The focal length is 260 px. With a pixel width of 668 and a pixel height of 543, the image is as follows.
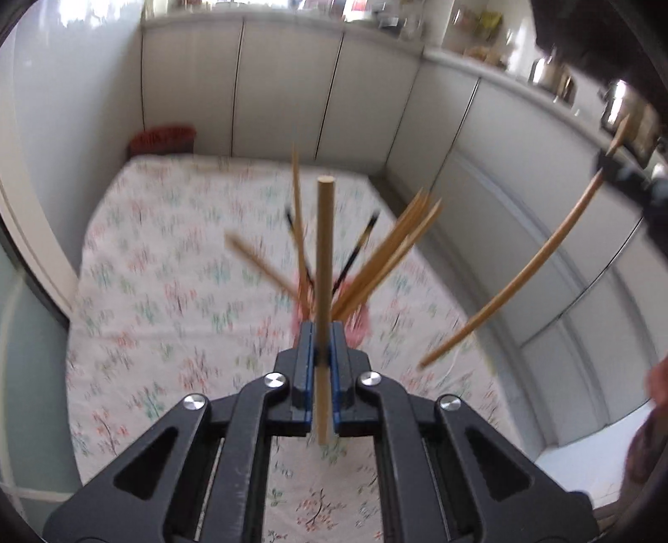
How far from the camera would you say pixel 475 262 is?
86.6cm

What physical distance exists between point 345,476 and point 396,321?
0.762ft

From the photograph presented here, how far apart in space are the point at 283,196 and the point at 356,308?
0.340 metres

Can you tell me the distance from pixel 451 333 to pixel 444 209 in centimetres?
74.4

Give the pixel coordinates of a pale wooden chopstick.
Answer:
(325, 251)

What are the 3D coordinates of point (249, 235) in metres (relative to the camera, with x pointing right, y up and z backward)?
(-0.144, 0.061, -0.424)

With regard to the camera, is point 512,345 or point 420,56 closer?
point 512,345

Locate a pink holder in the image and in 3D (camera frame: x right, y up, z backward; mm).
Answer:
[363,324], at (30, -52, -253)

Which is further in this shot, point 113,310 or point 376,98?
point 376,98

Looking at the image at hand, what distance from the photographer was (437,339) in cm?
37.0

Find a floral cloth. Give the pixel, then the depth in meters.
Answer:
(164, 272), 0.331 meters

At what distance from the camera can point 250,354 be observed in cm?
29.6

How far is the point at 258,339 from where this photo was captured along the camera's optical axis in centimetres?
31.2

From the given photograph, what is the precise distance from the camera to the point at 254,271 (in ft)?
1.248

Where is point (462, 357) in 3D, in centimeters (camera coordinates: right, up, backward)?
(20.1, -13.4, -35.3)

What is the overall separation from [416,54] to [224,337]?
130.2 centimetres

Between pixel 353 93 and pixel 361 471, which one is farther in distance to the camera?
pixel 353 93

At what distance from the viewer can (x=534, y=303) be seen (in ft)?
2.072

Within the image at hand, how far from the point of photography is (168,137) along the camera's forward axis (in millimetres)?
752

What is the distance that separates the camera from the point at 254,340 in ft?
1.017
